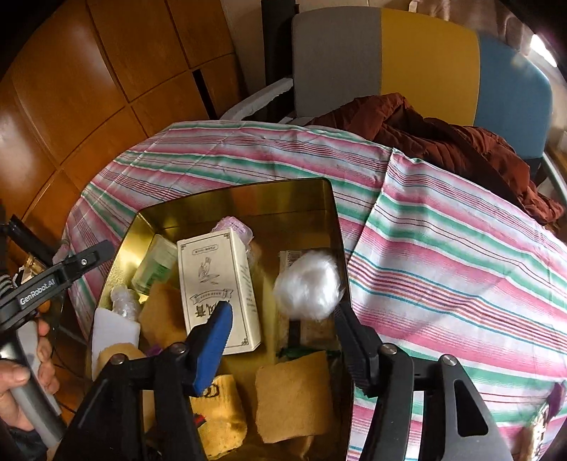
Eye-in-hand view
From the viewpoint of this photo, the surface at (205, 77) is 32.4 inches away.
From where the picture was taken, the surface at (189, 151) is about 17.7 inches away.
Between the surface at (323, 211) and the surface at (147, 115), the one lying at greater depth is the surface at (147, 115).
From the lens, the surface at (208, 171) is about 14.7 inches away.
The camera is separated from the surface at (247, 111) by 24.1 inches.
The estimated depth of the surface at (137, 365) from the camera is 2.5 inches.
